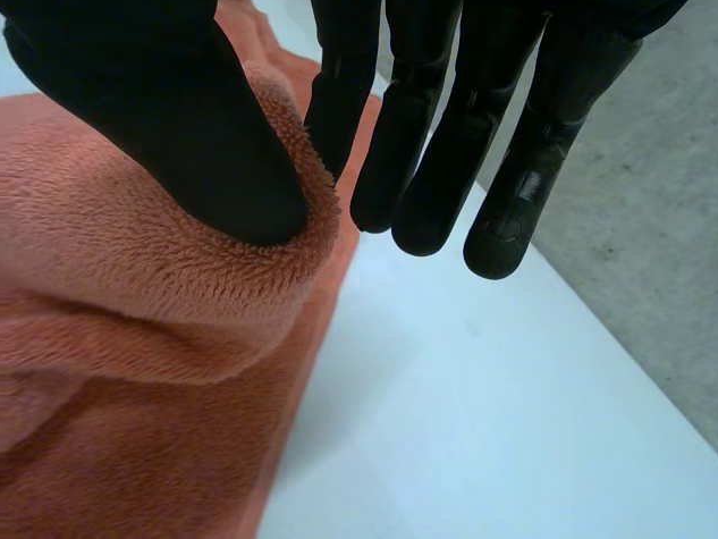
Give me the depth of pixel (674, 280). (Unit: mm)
I'd estimate 606 mm.
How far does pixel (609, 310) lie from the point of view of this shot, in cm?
Estimated at 66.0 cm.
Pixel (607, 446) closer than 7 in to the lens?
no
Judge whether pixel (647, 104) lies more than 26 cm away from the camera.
yes
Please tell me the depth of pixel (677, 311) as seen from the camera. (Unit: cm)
Maybe 60.9 cm.
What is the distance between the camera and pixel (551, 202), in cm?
Pixel (551, 202) sits about 68.6 cm away.
